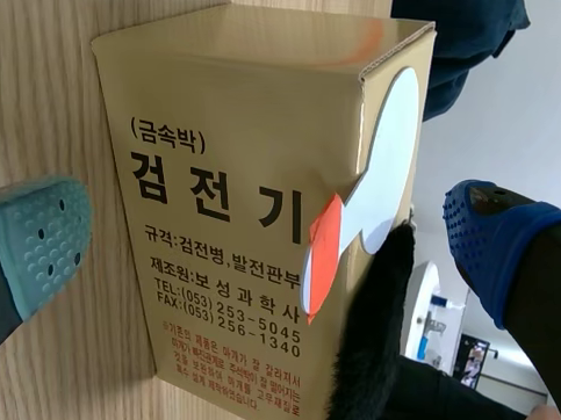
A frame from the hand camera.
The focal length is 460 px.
distance camera the spot at pixel (116, 152)
Round it. Spell it out. Answer: eighteen centimetres
What distance is there between the box at (223, 198) and the spot at pixel (98, 287)? Round it. Spell it out. Answer: eight centimetres
Work out how far the box at (223, 198) is from the camera's viewpoint. Round it. Spell it out. Answer: seventeen centimetres
how much behind the spot at pixel (340, 86) is the spot at pixel (98, 287)
Round it. Spell it out. Answer: eight centimetres
closest to cam between the spot at pixel (275, 405) and the spot at pixel (50, 4)? Answer: the spot at pixel (50, 4)
